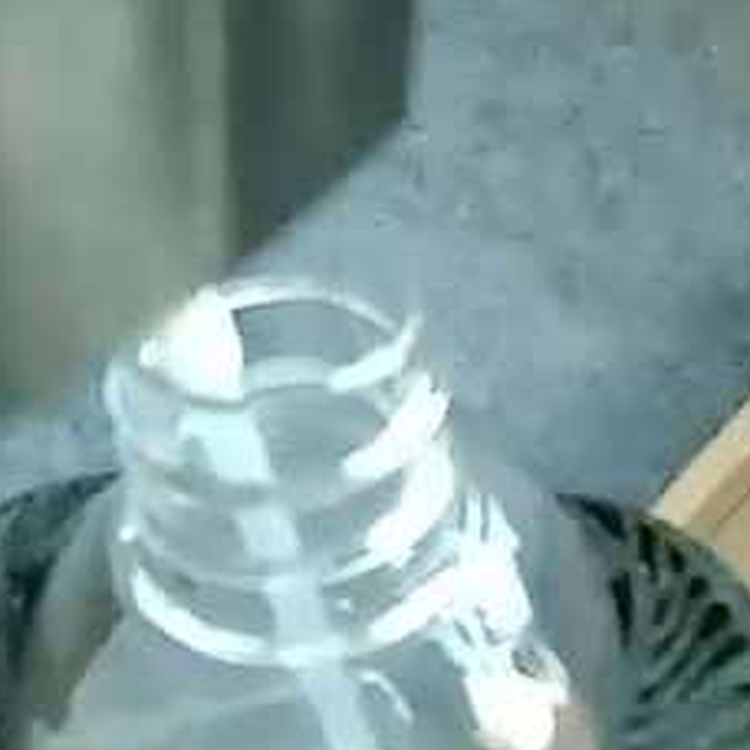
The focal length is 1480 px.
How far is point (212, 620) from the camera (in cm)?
9.9
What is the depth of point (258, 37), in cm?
7.2
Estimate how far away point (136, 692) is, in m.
0.098
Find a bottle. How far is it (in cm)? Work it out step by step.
Pixel: (324, 656)
Edges: (31, 651), (616, 651)
Size in pixels = 616 - 31 = 585 px
Physical size ~ 4.0 cm
Depth = focal length * physical size / size in pixels = 1480 * 4.0 / 585 = 10.1 cm
